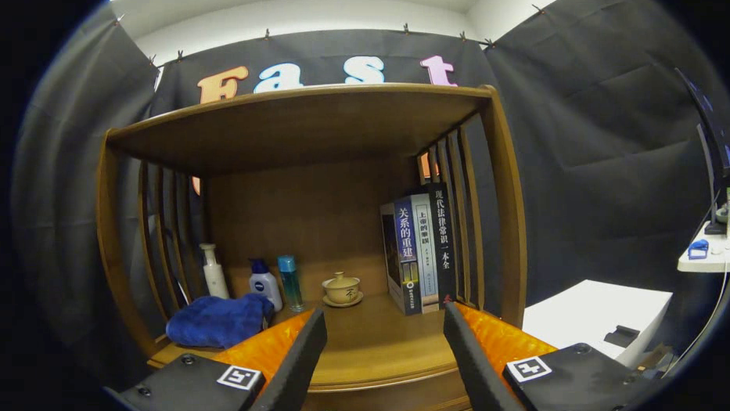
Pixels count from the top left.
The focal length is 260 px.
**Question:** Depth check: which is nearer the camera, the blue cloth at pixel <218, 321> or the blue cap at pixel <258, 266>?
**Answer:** The blue cloth.

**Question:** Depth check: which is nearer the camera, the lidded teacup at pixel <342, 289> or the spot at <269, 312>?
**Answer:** The spot at <269, 312>.

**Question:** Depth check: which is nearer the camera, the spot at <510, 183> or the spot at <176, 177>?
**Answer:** The spot at <510, 183>.

